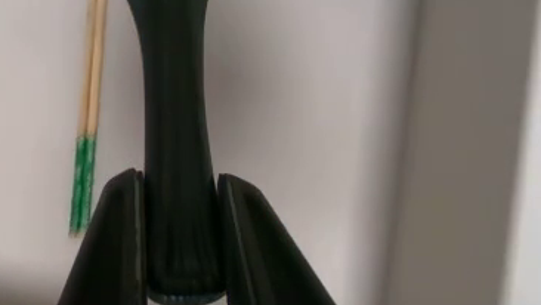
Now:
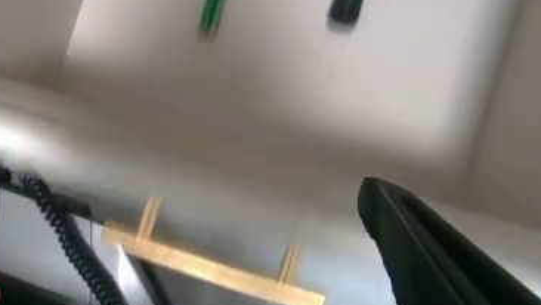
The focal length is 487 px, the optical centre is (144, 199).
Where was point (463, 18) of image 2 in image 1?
[354, 172]
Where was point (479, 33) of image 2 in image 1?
[374, 187]
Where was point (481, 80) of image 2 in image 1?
[383, 245]
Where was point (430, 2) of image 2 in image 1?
[316, 159]
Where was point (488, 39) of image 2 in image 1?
[384, 195]
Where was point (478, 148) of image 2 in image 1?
out of view
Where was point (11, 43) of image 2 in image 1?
out of view
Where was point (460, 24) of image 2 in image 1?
[352, 179]
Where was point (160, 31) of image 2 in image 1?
[32, 232]
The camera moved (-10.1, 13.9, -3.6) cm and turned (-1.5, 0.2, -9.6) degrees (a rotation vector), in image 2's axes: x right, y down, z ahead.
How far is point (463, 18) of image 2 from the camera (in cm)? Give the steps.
Same point in image 1: (354, 172)
Lens distortion: small
With the camera's turn undone = (354, 172) rotated by (1.5, -0.2, 9.6) degrees = (355, 195)
Disparity in y = 195 - 18 = 177 px
Pixels from centre = 195 - 199 = -4 px
Depth = (focal length * move down - pixels from centre * move ahead) / disparity = (487 * 13.9 - (-4) * (-3.6)) / 177 = (6769.3 - 14.4) / 177 = 6754.9 / 177 = 38.2 cm
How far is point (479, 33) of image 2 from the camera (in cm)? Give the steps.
Same point in image 1: (374, 187)
Lens distortion: small
With the camera's turn undone = (374, 187) rotated by (1.5, -0.2, 9.6) degrees = (372, 213)
Disparity in y = 213 - 33 = 180 px
Pixels from centre = 213 - 199 = 14 px
Depth = (focal length * move down - pixels from centre * move ahead) / disparity = (487 * 13.9 - 14 * (-3.6)) / 180 = (6769.3 - (-50.4)) / 180 = 6819.7 / 180 = 37.9 cm
